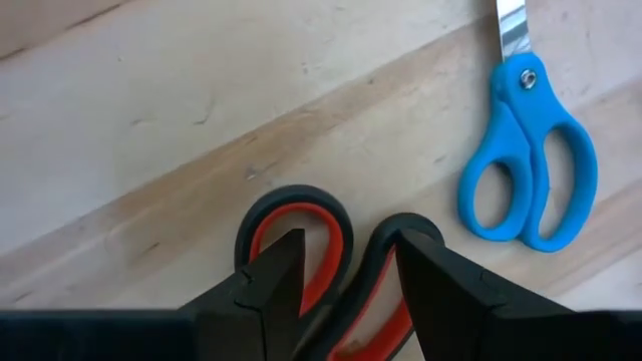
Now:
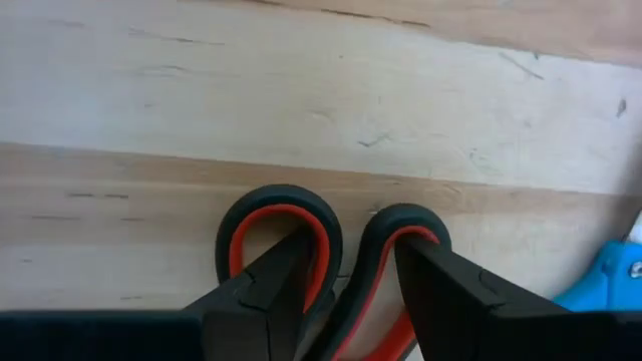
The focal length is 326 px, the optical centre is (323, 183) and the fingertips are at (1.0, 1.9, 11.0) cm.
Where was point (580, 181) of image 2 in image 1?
[428, 29]
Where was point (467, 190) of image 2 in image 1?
[325, 103]
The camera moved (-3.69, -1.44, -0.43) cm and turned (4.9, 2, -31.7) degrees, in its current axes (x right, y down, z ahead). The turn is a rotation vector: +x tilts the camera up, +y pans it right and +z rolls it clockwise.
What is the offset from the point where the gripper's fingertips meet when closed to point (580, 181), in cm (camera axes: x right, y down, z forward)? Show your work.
In image 1: (428, 29)
Lens distortion: small
Corrected for the turn = (428, 29) rotated by (-4.9, -2, 31.7) degrees = (468, 133)
Disparity in x = 468 - 580 = -112 px
Pixels from centre = 468 - 323 = 145 px
Depth = (focal length * move right - pixels from centre * move ahead) / disparity = (326 * (-3.69) - 145 * (-0.43)) / (-112) = (-1202.94 - (-62.35)) / (-112) = -1140.59 / (-112) = 10.2 cm
Right of the camera = (x - centre x) * depth / focal length = (580 - 323) * 10.2 / 326 = 8.0 cm
Down from the camera = (y - centre y) * depth / focal length = (181 - 183) * 10.2 / 326 = -0.1 cm
Offset = (right, down, depth) - fingertips = (8.0, -0.1, 10.2) - (1.0, 1.9, 11.0) = (7.0, -2.0, -0.8) cm
Between the fingers? no
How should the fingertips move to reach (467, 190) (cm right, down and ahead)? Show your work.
In image 1: (325, 103)
Lens distortion: small
Corrected for the turn = (325, 103) rotated by (-4.9, -2, 31.7) degrees = (348, 140)
Disparity in x = 348 - 467 = -119 px
Pixels from centre = 348 - 323 = 25 px
Depth = (focal length * move right - pixels from centre * move ahead) / disparity = (326 * (-3.69) - 25 * (-0.43)) / (-119) = (-1202.94 - (-10.75)) / (-119) = -1192.19 / (-119) = 10.0 cm
Right of the camera = (x - centre x) * depth / focal length = (467 - 323) * 10.0 / 326 = 4.4 cm
Down from the camera = (y - centre y) * depth / focal length = (190 - 183) * 10.0 / 326 = 0.2 cm
Offset = (right, down, depth) - fingertips = (4.4, 0.2, 10.0) - (1.0, 1.9, 11.0) = (3.4, -1.7, -1.0) cm
Between the fingers? no
